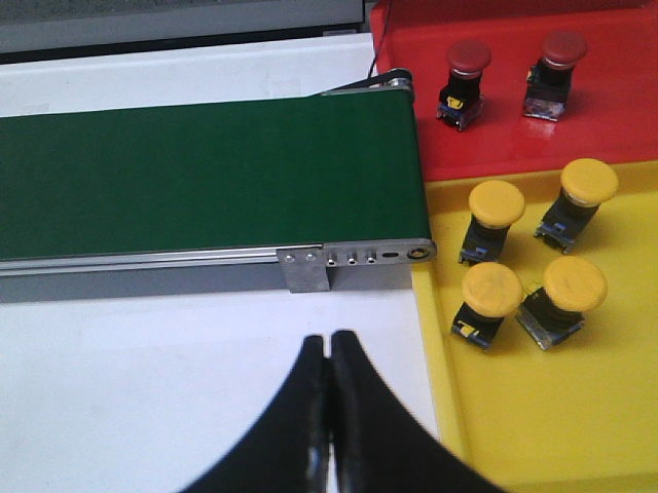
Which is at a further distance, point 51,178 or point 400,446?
point 51,178

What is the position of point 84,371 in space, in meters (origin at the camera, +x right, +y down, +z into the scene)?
(-0.189, 0.108, 0.401)

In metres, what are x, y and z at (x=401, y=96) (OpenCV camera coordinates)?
(0.064, -0.117, 0.428)

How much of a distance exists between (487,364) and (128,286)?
0.300 m

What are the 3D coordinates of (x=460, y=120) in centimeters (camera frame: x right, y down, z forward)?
(12.6, -10.7, 47.5)

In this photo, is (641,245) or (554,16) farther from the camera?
(554,16)

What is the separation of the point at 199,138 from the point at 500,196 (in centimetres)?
24.2

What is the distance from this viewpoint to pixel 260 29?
588 millimetres

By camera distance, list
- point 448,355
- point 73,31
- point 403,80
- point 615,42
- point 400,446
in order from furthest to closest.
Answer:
point 73,31 > point 615,42 > point 403,80 > point 448,355 > point 400,446

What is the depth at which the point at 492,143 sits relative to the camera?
48.0 cm

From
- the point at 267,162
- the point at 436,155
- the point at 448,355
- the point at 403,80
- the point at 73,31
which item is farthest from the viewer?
the point at 73,31

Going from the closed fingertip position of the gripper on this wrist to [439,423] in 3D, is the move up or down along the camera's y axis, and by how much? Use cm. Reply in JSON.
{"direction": "down", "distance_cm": 9.2}

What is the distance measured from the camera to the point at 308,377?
0.091 meters

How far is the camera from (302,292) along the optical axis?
0.418 m

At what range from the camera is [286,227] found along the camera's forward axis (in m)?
0.369

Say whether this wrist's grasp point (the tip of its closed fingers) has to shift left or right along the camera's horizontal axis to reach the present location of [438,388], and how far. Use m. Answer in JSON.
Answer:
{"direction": "right", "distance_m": 0.073}

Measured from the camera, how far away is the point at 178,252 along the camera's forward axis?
368mm

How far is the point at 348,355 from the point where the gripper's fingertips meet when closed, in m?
0.020

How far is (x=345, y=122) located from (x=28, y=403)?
0.332 metres

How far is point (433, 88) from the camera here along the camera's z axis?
0.524m

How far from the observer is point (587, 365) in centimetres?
36.6

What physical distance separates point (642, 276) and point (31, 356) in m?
0.488

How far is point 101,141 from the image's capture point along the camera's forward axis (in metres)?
0.429

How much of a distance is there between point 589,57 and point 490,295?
1.146 feet

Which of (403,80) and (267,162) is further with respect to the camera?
(403,80)

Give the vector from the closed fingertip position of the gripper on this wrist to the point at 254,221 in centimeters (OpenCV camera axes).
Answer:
(-5.6, -4.2, 25.8)

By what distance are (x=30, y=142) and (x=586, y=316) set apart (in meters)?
0.475
